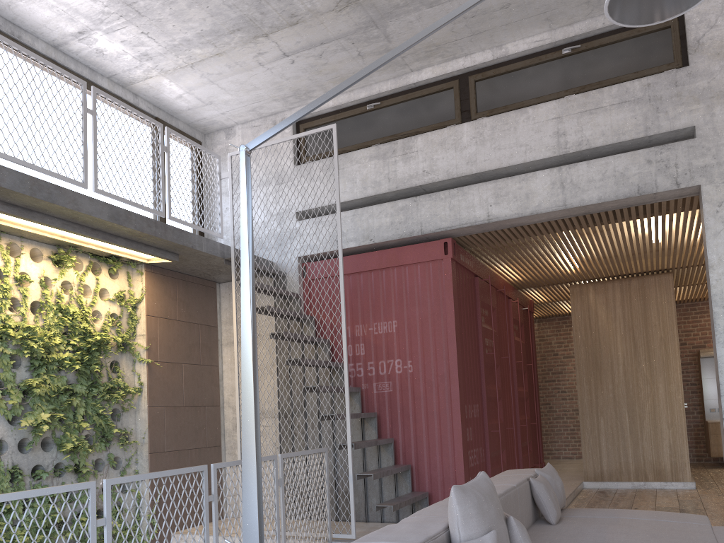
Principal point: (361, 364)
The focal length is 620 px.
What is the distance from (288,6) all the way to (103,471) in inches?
192

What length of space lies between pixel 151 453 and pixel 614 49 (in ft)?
20.7

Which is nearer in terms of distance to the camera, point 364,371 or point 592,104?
point 592,104

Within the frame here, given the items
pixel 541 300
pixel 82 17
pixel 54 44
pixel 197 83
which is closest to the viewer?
pixel 82 17

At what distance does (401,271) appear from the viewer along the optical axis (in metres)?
7.06

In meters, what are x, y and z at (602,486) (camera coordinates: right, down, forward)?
(3.68, 1.85, 9.48)

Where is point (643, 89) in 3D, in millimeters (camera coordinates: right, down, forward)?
(2685, -2632, 5923)

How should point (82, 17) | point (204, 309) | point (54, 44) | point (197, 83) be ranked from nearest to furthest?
1. point (82, 17)
2. point (54, 44)
3. point (197, 83)
4. point (204, 309)

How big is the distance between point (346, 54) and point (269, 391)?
3890 mm

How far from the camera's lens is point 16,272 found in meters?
5.64

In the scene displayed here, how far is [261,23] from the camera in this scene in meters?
6.00

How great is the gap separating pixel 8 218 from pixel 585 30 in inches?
224

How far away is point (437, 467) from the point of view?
675 cm

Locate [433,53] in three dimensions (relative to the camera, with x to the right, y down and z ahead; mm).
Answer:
(761, -3338, 6643)

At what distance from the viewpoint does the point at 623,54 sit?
6.12 meters

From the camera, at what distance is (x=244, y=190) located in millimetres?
3170

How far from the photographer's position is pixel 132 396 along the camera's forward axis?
6.60 m

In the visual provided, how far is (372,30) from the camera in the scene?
619 cm

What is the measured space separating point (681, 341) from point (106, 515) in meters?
12.2

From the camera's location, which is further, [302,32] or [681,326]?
[681,326]

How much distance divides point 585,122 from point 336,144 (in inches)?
97.5

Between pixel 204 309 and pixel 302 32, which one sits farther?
pixel 204 309

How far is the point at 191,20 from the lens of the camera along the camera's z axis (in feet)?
19.4
